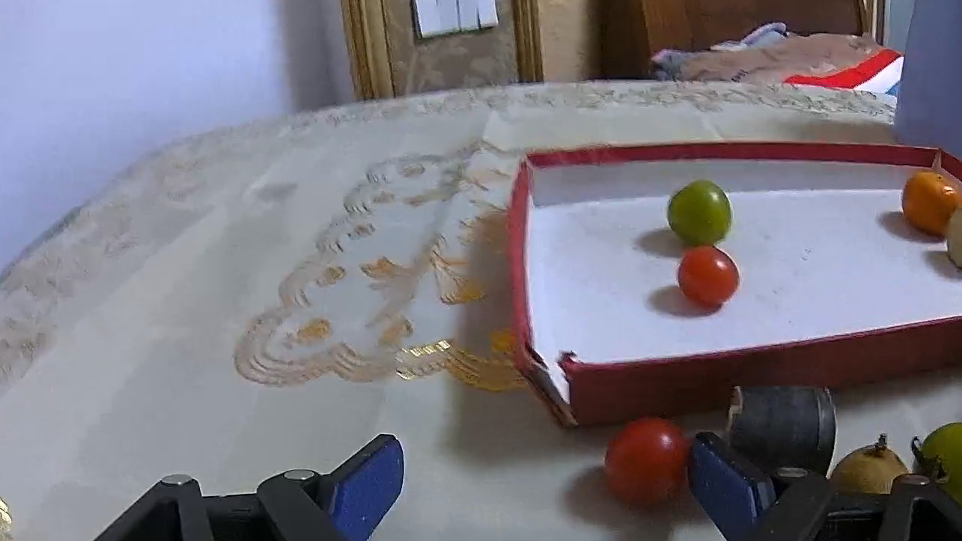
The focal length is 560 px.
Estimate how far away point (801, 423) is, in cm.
14.6
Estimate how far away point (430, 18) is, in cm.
87.2
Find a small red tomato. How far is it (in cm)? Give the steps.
Pixel: (706, 276)
Endpoints: (682, 252), (729, 300)
Size in the image = sqrt((729 - 682)^2 + (300 - 252)^2) = 67 px
Physical size ≈ 2.9 cm
Depth = focal length * physical size / size in the image = 560 * 2.9 / 67 = 24.2 cm
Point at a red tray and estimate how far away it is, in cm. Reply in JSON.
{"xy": [791, 354], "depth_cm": 17.2}
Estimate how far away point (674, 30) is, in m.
1.186
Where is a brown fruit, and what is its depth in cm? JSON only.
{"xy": [862, 473], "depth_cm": 13.9}
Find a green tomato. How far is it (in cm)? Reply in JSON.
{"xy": [699, 211], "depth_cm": 27.4}
